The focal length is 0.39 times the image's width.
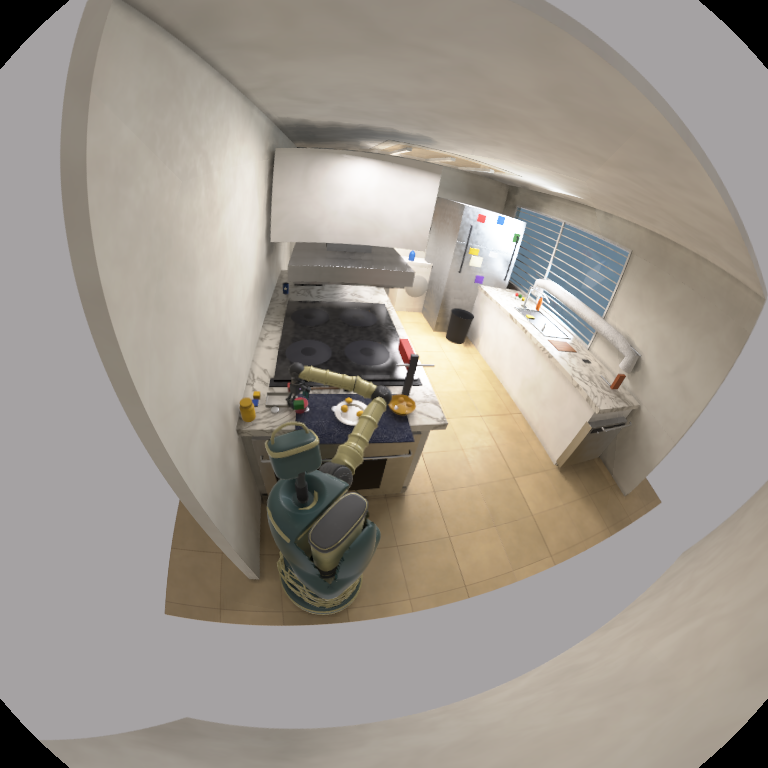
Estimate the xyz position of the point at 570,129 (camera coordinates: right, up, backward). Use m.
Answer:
(0.791, 1.079, -0.759)

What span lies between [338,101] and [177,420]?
177.3 centimetres

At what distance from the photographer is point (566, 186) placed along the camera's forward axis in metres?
2.235

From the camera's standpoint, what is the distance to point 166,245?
657 millimetres

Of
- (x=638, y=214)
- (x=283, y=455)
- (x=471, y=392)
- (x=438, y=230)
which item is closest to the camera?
(x=283, y=455)

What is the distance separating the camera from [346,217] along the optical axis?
2.331 m

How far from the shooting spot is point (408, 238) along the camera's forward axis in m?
2.559

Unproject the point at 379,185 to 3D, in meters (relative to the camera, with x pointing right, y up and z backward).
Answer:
(-0.039, 1.710, -2.188)

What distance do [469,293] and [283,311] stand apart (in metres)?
3.016

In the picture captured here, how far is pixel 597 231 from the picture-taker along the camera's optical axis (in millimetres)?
2876

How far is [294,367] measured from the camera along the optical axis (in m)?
1.532

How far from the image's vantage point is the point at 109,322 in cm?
44.8

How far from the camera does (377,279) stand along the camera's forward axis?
2.373 metres

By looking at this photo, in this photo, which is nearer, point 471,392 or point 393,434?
point 393,434

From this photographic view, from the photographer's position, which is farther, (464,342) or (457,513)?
(464,342)

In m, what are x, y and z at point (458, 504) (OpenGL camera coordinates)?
(0.660, -1.067, -2.448)

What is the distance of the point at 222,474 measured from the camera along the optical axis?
1.270 m

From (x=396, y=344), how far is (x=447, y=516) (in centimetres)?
153.6

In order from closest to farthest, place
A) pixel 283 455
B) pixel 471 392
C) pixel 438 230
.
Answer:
pixel 283 455 → pixel 471 392 → pixel 438 230

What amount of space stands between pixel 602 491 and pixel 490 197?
17.005ft

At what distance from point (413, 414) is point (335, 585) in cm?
117.8

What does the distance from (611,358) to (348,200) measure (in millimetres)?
3438

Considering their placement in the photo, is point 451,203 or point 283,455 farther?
point 451,203
